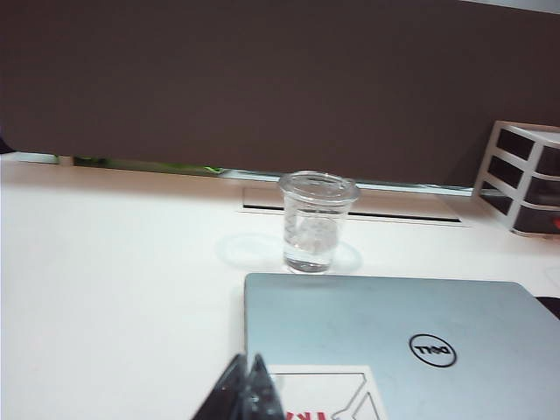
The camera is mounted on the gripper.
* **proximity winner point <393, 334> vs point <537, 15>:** Point <393, 334>
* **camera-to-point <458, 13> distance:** 0.634 m
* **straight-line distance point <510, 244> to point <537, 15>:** 0.374 m
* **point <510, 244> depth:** 0.619 m
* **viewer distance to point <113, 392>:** 0.291 m
